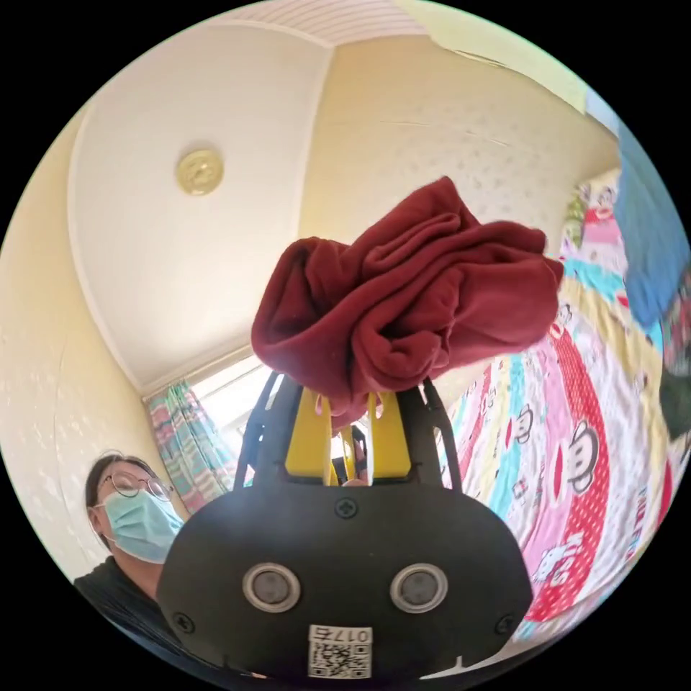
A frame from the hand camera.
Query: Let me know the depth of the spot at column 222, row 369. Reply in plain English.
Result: About 2591 millimeters.
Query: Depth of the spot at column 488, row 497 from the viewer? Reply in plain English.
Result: That's 512 millimeters.
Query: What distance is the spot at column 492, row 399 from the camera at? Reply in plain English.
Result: Approximately 1010 millimeters.
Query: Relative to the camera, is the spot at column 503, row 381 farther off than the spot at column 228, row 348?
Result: No
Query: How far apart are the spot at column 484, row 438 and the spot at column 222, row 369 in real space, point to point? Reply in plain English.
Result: Roughly 3038 millimeters.
